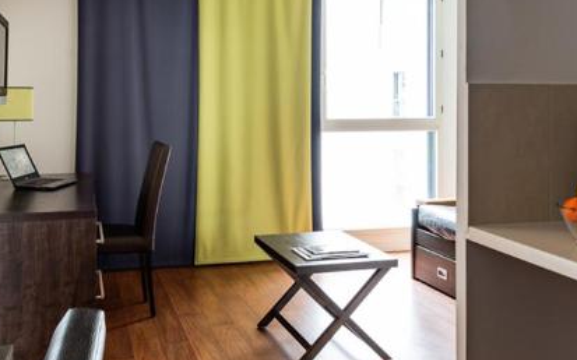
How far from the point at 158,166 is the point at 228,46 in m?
1.51

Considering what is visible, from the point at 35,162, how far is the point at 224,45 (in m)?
1.66

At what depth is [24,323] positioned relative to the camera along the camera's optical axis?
3.20 meters

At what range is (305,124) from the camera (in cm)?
556

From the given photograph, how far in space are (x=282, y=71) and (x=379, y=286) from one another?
1812 millimetres

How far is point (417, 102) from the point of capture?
6044 millimetres

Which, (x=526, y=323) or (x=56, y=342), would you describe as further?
(x=526, y=323)

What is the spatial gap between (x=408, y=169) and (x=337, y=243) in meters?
2.40

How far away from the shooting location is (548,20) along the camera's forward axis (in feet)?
6.56

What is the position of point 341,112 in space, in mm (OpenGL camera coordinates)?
(438, 575, -5840)

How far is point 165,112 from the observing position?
5.29 meters

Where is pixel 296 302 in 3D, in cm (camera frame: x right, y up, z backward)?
(5, -76, -449)

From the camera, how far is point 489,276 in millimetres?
1979

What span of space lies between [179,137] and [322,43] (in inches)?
54.7

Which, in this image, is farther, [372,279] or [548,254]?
[372,279]

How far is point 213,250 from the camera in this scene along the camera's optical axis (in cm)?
543

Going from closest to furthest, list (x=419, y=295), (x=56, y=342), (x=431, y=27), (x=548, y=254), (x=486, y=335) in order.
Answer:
(x=56, y=342) → (x=548, y=254) → (x=486, y=335) → (x=419, y=295) → (x=431, y=27)

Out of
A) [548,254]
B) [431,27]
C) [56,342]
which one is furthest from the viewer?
[431,27]

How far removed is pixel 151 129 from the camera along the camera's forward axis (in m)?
5.27

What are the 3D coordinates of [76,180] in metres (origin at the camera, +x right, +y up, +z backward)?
(-1.38, 0.00, -4.52)

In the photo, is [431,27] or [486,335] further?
[431,27]

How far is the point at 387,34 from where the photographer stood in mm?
5909

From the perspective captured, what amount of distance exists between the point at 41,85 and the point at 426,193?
10.9 feet
